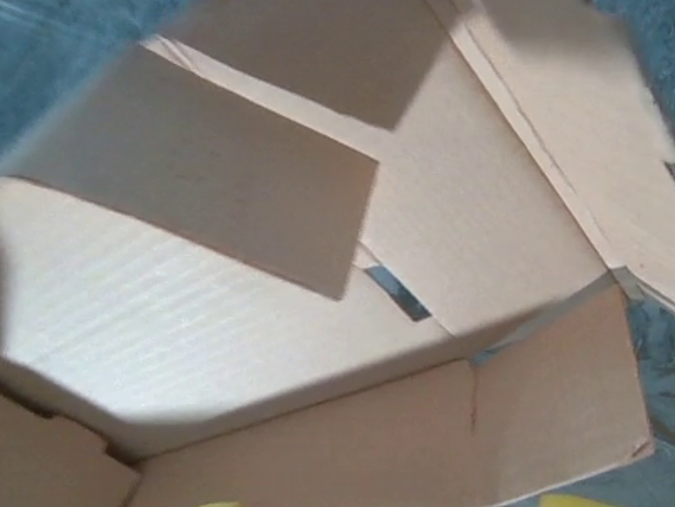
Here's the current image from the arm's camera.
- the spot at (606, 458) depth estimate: 0.113 m
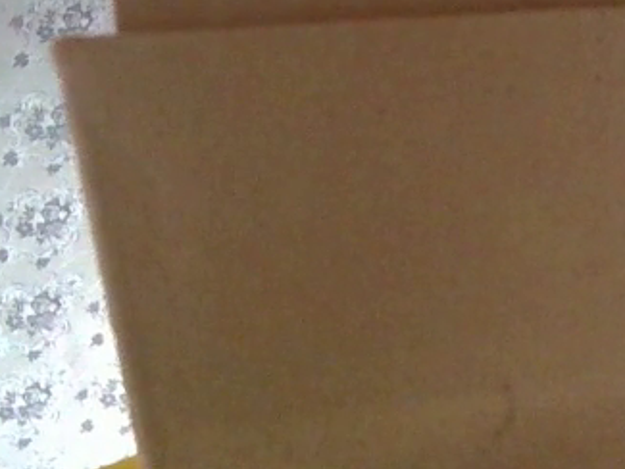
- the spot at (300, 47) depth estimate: 0.045 m
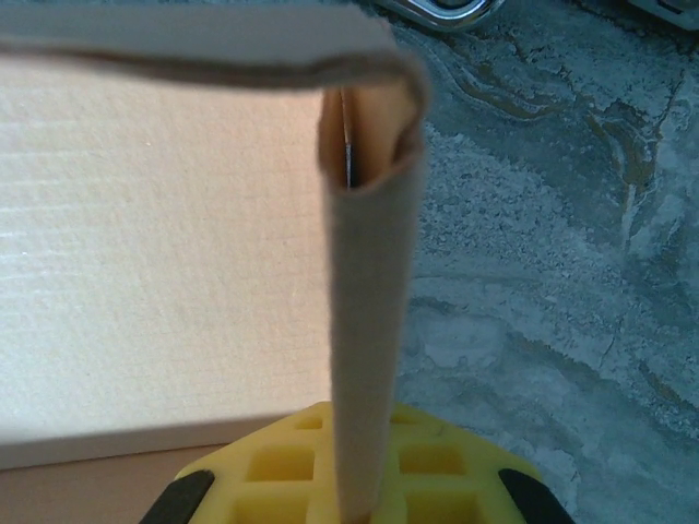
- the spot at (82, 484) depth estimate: 0.112 m
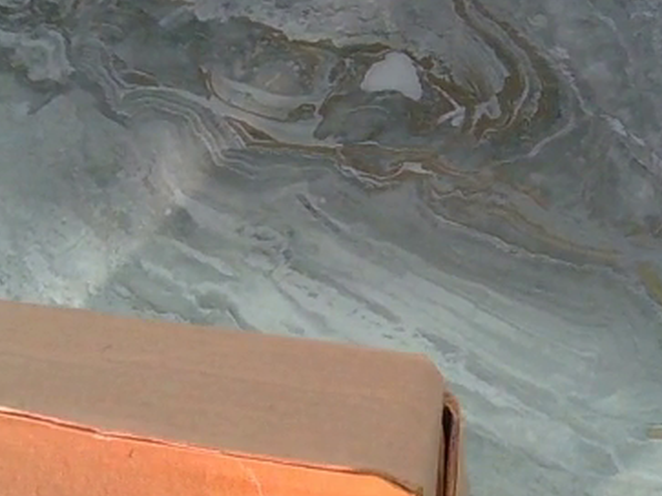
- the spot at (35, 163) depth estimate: 0.269 m
